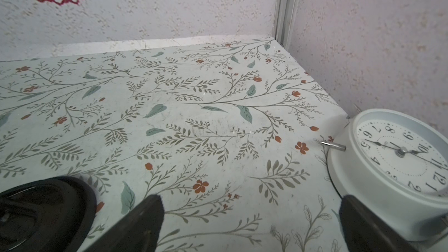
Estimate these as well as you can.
If this image were projected onto a thin screen and watched from behind the screen, would the black round lid at (41, 214) appear to the right or left of the white alarm clock at (400, 167)? Answer: right
Which direction, left or right, would the white alarm clock at (400, 167) travel in this view if relocated to the gripper's other side? Answer: left
Which border of the frame, right or left, lies furthest from the black round lid at (41, 214)? Answer: right
